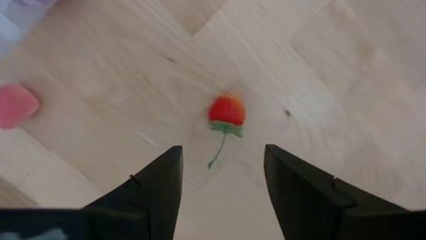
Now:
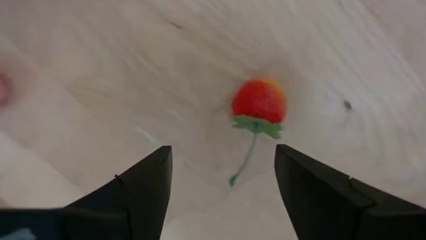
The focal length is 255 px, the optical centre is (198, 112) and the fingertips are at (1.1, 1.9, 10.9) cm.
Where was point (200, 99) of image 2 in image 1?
[185, 110]
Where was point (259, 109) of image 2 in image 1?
[227, 116]
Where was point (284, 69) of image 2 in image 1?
[244, 88]
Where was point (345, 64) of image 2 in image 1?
[284, 85]
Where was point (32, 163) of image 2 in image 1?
[55, 163]
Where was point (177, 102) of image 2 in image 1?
[169, 112]
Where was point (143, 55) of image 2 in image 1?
[144, 79]
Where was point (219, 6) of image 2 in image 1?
[198, 46]
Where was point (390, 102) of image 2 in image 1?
[315, 111]
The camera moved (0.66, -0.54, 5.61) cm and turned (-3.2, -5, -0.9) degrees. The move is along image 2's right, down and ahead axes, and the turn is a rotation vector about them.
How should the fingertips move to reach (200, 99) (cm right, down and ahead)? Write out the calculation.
Same point in image 1: (185, 110)
Lens distortion: small
With the camera's turn undone = (185, 110) rotated by (3.2, 5, 0.9) degrees = (207, 96)
Shift in x = 207 − 200 = 7 px, too small to triangulate
Estimated depth ≈ 14.1 cm
Right of the camera = (x − centre x) × depth / focal length = (200 − 198) × 14.1 / 255 = 0.1 cm
Down from the camera = (y − centre y) × depth / focal length = (99 − 112) × 14.1 / 255 = -0.7 cm
From the fingertips = (right, down, depth) − fingertips = (0.1, -0.7, 14.1) − (1.1, 1.9, 10.9) = (-1.0, -2.6, 3.2) cm
Between the fingers? no
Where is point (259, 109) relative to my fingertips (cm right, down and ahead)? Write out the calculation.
Same point in image 1: (227, 116)
Lens distortion: small
With the camera's turn undone = (227, 116) rotated by (3.2, 5, 0.9) degrees = (250, 102)
Shift in x = 250 − 259 = -9 px, too small to triangulate
Estimated depth ≈ 12.6 cm
Right of the camera = (x − centre x) × depth / focal length = (259 − 198) × 12.6 / 255 = 3.0 cm
Down from the camera = (y − centre y) × depth / focal length = (109 − 112) × 12.6 / 255 = -0.1 cm
From the fingertips = (right, down, depth) − fingertips = (3.0, -0.1, 12.6) − (1.1, 1.9, 10.9) = (1.9, -2.0, 1.7) cm
Between the fingers? no
